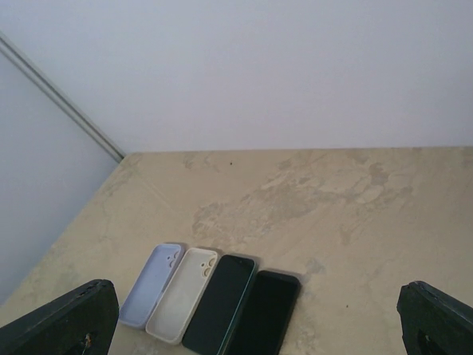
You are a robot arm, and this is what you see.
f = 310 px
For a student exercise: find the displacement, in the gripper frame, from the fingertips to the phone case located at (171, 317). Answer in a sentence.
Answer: Your fingertips get to the phone case located at (171, 317) if you move the hand 5.3 inches left, 12.4 inches down and 10.7 inches forward.
